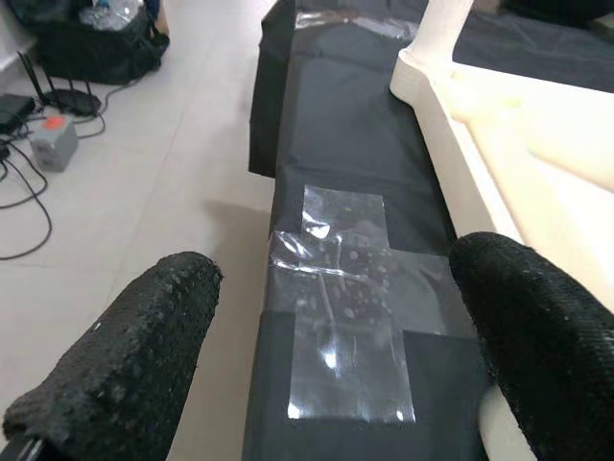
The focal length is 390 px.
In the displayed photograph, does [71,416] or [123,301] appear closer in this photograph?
[71,416]

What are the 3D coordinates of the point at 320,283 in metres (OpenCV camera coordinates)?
(0.009, 0.036, 0.258)

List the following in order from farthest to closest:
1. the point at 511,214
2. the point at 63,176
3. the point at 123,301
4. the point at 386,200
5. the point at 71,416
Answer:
the point at 63,176, the point at 386,200, the point at 511,214, the point at 123,301, the point at 71,416

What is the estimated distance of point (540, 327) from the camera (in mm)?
69

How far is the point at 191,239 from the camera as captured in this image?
1.114 metres

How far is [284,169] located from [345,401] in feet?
0.634

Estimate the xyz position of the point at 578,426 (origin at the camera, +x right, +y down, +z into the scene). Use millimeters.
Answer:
(43, 31, 61)

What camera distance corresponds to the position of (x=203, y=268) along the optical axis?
0.306 feet

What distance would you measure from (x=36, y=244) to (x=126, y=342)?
1151mm

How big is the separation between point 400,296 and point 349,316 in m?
0.039

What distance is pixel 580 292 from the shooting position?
0.067 meters

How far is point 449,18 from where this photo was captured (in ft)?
1.247

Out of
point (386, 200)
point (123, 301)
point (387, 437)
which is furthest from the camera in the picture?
point (386, 200)

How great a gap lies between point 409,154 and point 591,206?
0.553 feet

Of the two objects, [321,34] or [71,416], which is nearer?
[71,416]

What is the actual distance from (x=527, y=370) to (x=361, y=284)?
18.9 centimetres

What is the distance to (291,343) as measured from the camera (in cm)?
22.7

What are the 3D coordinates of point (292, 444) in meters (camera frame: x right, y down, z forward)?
(-0.007, 0.107, 0.193)

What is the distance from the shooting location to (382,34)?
54.9 centimetres

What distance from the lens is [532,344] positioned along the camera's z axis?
71mm

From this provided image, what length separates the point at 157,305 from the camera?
7.1 cm

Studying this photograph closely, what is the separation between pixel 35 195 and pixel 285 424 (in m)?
1.209
